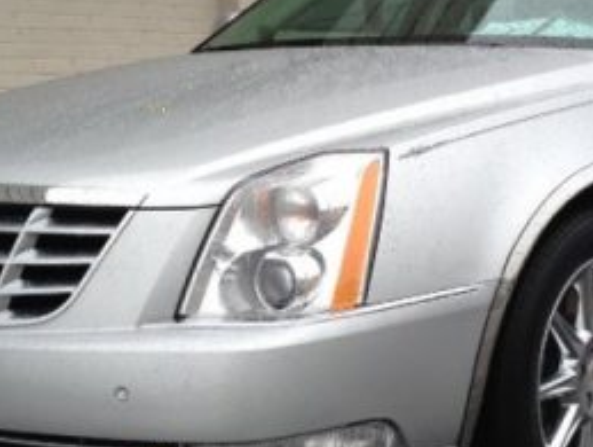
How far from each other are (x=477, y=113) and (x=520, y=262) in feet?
1.03

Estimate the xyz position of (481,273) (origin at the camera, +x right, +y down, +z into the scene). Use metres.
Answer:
(0.35, 0.09, 2.27)

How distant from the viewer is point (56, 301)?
2176 mm

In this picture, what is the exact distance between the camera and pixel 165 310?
2.10 m

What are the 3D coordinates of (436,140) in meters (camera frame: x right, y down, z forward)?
(0.26, -0.16, 2.29)

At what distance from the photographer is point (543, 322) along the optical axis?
2.40 metres

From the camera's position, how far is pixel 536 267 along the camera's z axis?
2.39 meters

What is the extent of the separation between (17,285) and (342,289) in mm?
576

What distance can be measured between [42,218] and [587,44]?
1397 mm

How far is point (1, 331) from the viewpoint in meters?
2.18

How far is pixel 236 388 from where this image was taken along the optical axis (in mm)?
2022

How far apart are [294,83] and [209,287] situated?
746 millimetres

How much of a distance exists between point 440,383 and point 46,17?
17.1 feet

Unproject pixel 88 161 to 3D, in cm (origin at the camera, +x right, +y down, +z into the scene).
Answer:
(-38, -11, 228)

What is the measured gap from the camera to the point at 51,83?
3.31 m

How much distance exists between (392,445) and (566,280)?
0.53 m

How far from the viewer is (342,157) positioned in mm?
2213

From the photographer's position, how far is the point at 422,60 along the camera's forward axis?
283cm
